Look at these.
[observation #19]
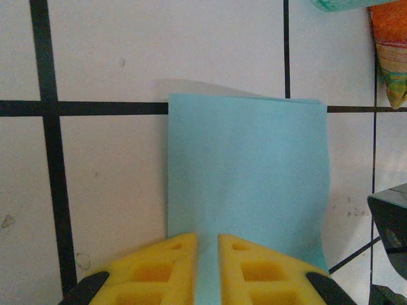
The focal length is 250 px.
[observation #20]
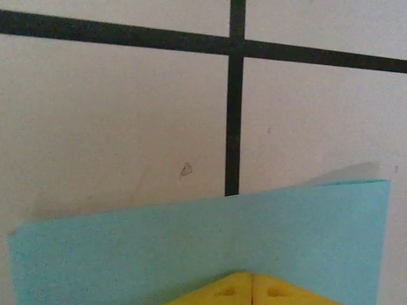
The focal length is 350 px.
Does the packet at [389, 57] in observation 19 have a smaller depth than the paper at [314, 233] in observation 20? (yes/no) No.
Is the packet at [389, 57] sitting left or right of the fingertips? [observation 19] Right.
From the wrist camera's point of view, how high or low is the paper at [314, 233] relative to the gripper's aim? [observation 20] Up: 1.0 centimeters.
